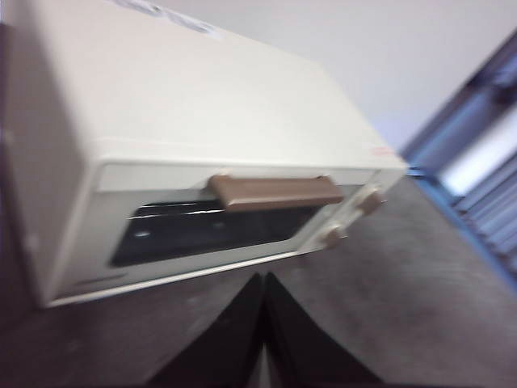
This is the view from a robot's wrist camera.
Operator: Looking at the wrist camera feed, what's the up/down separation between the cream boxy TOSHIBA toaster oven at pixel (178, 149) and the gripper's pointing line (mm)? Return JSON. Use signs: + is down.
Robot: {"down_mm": -16}
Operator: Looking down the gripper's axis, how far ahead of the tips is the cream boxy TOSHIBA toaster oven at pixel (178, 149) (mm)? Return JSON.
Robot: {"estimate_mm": 125}
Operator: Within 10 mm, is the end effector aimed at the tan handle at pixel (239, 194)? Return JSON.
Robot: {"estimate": false}
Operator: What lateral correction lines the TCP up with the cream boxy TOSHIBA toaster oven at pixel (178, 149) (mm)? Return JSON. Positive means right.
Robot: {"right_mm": -56}
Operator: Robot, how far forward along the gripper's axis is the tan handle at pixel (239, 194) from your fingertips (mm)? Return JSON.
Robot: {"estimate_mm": 138}
